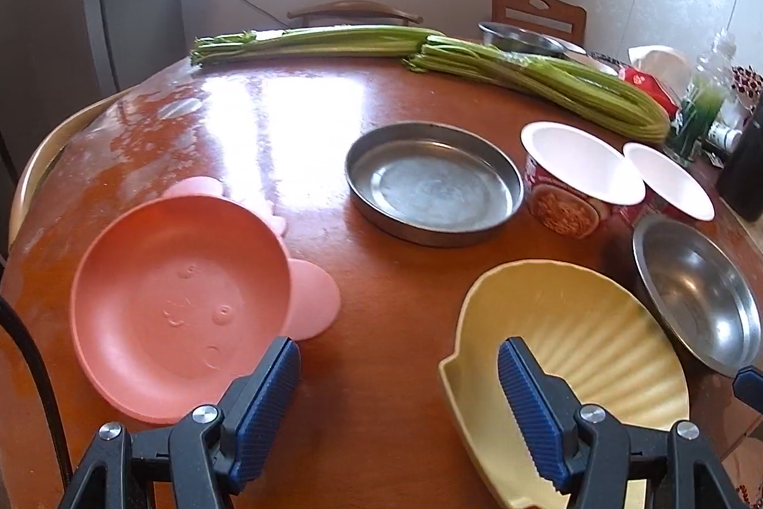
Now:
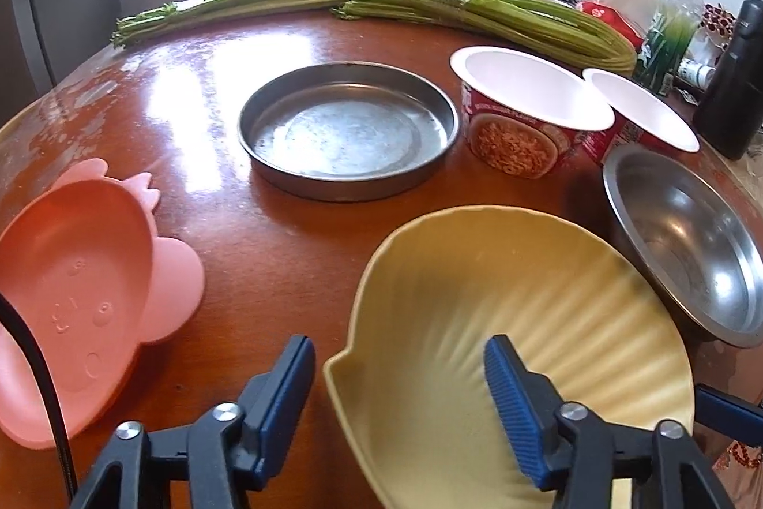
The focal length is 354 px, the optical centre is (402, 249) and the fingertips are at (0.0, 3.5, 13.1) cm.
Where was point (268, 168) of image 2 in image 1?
[373, 211]
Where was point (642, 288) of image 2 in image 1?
[655, 329]
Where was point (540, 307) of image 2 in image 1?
[578, 337]
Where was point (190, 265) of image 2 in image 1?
[327, 285]
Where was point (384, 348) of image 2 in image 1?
[474, 358]
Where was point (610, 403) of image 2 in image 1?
[626, 412]
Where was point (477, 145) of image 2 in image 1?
[536, 208]
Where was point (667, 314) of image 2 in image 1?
[672, 349]
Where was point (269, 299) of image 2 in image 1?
[379, 317]
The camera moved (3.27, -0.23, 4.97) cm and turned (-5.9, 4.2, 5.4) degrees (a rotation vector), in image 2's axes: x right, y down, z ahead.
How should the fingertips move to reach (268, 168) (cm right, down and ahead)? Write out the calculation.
In image 1: (373, 211)
Lens distortion: too large to triangulate
Depth by eye ≈ 16.9 cm
Right of the camera ≈ -6.8 cm
Down from the camera ≈ -4.1 cm
From the fingertips = (right, down, depth) − fingertips = (-6.8, -4.1, 16.9) − (0.0, 3.5, 13.1) = (-6.8, -7.6, 3.8) cm
Between the fingers? no
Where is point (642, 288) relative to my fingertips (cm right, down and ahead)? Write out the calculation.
In image 1: (655, 329)
Lens distortion: too large to triangulate
Depth by eye ≈ 13.2 cm
Right of the camera ≈ 10.8 cm
Down from the camera ≈ 1.8 cm
From the fingertips = (right, down, depth) − fingertips = (10.8, 1.8, 13.2) − (0.0, 3.5, 13.1) = (10.8, -1.7, 0.1) cm
Between the fingers? no
